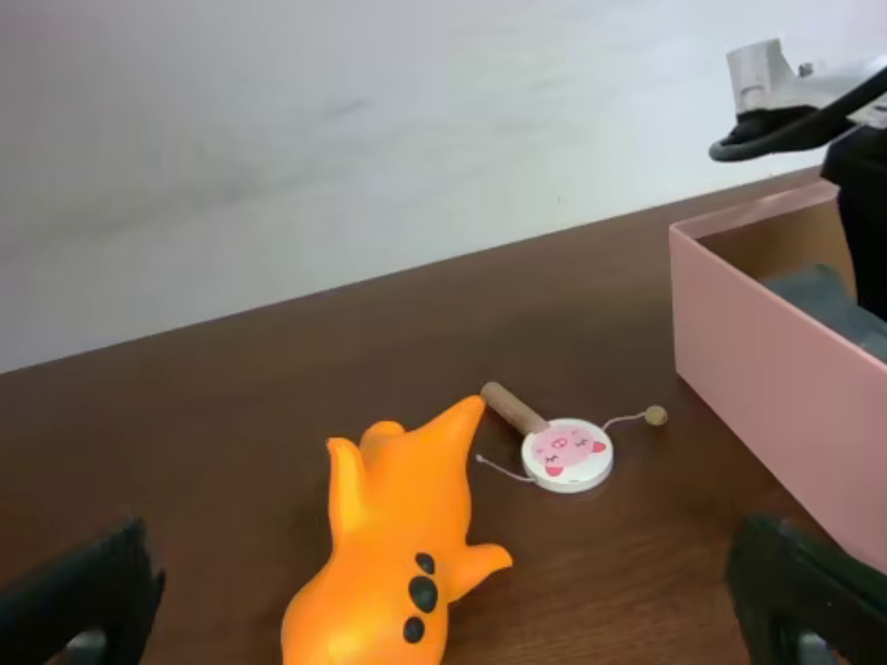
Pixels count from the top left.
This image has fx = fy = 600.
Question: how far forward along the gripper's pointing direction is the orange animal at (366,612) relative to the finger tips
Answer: 7.6 centimetres.

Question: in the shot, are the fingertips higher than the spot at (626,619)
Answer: Yes.

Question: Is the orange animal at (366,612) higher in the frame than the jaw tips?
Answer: No.

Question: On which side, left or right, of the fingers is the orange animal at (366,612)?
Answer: Left.

